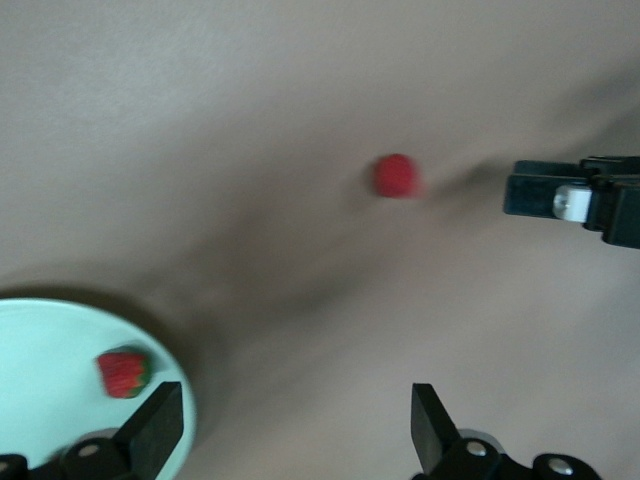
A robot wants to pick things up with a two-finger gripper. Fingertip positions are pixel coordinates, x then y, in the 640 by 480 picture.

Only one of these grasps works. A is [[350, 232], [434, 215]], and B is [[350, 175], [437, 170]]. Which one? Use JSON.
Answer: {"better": "B", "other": "misses"}

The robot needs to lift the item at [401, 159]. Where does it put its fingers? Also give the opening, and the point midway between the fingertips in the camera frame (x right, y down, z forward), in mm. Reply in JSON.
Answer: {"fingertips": [[365, 178], [424, 174]], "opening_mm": 49, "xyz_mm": [55, -52, 294]}

